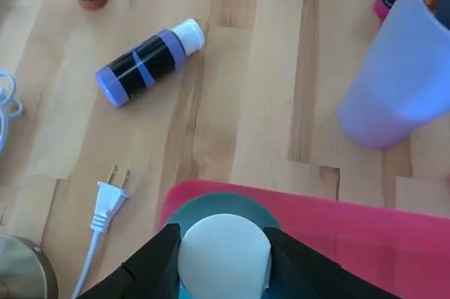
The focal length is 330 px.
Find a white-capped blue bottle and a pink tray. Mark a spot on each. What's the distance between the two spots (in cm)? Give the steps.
White-capped blue bottle: pixel (133, 73), depth ≈ 26.9 cm
Pink tray: pixel (434, 259), depth ≈ 24.0 cm
Difference across the image ≈ 27.3 cm
Depth difference = 26.9 - 24.0 = 2.9 cm
Straight-line distance = √(difference across the image² + depth difference²) = √(27.3² + 2.9²) = 27.5 cm
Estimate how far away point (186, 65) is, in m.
0.302
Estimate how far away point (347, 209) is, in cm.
19.1
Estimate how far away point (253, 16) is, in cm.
31.4
